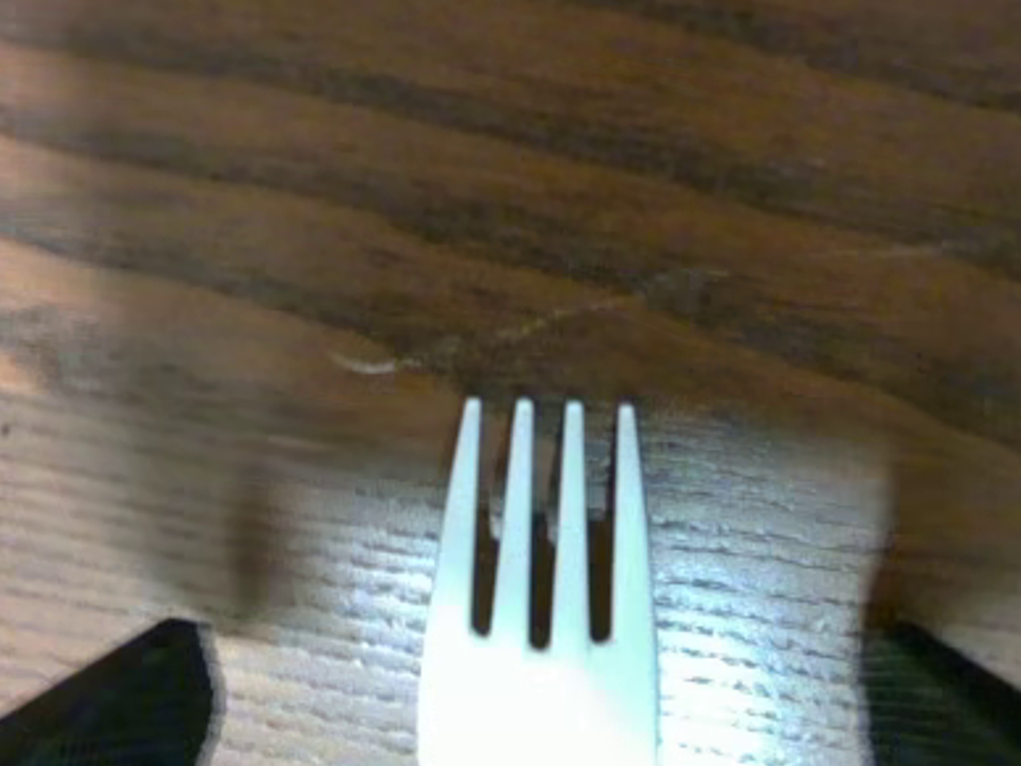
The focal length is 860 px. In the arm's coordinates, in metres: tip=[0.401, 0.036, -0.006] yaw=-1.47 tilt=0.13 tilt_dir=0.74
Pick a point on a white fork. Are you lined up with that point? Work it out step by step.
White fork: pixel (535, 717)
Spot straight below the gripper: (519, 667)
Offset right in the picture ≈ 0.002 m
Offset up in the picture ≈ 0.000 m
Picture right, in the arm's axes = (cos(yaw), sin(yaw)) = (cos(-1.47), sin(-1.47)) = (0.101, -0.995)
Picture up, in the arm's axes = (-sin(yaw), cos(yaw)) = (0.995, 0.101)
Move = offset right · picture right + offset up · picture up = 0.002 · (0.101, -0.995) + 0.000 · (0.995, 0.101) = (0.000, -0.002) m
New position = tip + move = (0.401, 0.036) + (0.000, -0.002) = (0.401, 0.034) m
Distance to move = √(0.000² + (-0.002)²) = 0.002 m
Lined up (within 0.02 m)? 0.002 < 0.02, so yes
